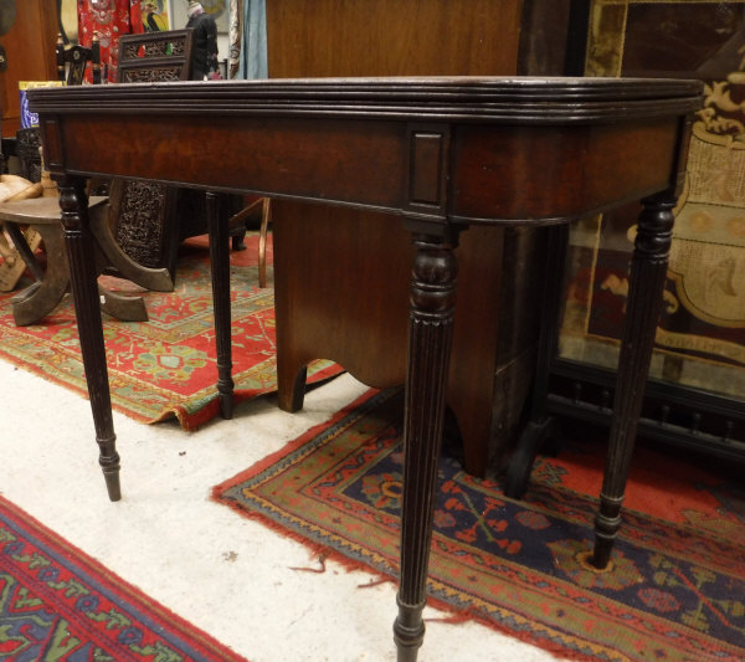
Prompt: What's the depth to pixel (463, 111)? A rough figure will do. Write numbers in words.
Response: five feet

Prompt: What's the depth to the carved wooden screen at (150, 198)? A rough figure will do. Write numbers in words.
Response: eleven feet

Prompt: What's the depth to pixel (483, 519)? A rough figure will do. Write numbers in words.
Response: six feet

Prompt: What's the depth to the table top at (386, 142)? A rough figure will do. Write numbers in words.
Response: five feet

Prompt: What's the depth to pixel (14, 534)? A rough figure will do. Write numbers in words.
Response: six feet

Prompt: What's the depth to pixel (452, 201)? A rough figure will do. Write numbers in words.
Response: five feet

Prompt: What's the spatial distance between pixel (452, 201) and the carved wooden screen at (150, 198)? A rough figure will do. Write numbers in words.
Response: seven feet

